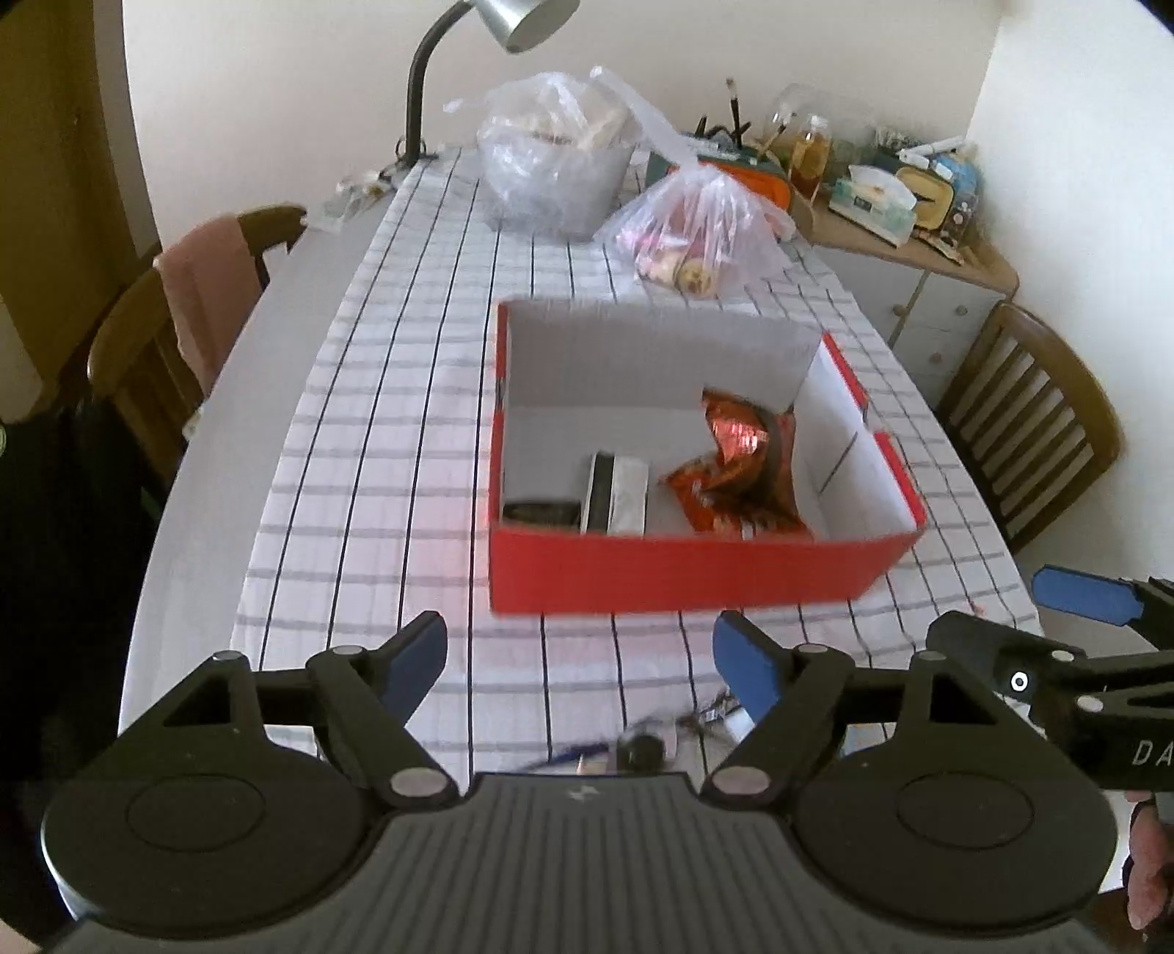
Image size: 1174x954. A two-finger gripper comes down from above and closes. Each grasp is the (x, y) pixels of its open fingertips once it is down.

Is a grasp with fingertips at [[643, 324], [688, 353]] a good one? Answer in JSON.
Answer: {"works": false, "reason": "off_balance"}

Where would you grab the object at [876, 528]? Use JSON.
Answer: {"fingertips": [[478, 427], [517, 425]]}

